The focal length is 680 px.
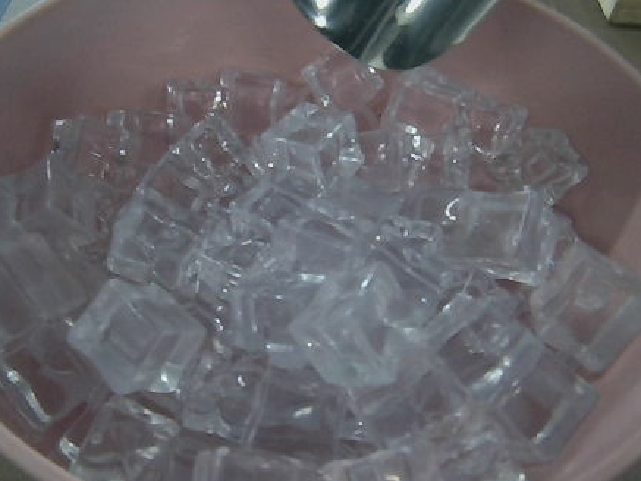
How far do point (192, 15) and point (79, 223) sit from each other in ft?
0.283

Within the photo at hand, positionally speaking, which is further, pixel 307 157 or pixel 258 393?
pixel 307 157

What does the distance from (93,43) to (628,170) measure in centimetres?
16.8

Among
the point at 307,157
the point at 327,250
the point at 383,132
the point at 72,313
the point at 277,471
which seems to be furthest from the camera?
the point at 383,132

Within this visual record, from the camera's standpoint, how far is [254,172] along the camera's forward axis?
228 millimetres

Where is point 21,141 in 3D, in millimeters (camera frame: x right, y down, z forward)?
(-91, -30, 203)

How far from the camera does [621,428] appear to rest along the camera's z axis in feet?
0.509

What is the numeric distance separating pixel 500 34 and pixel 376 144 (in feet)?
0.176

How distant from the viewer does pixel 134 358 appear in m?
0.165

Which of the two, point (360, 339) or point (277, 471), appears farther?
point (360, 339)

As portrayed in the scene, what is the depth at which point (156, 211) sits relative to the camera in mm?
205

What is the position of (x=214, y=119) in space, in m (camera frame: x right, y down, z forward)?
(-0.037, -0.043, 0.241)

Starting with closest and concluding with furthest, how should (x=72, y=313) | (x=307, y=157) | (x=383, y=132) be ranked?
1. (x=72, y=313)
2. (x=307, y=157)
3. (x=383, y=132)

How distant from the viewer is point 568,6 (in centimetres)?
40.9

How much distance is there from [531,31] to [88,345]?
0.544 ft

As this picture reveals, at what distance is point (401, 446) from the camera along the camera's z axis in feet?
0.532

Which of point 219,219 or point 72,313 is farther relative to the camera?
point 219,219

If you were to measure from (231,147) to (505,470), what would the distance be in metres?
0.137

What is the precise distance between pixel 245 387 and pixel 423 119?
129mm

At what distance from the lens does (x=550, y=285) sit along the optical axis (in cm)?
19.2

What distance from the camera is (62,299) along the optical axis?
0.169 metres

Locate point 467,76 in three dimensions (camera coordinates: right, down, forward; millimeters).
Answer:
(51, -57, 243)

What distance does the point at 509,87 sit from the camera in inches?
9.27
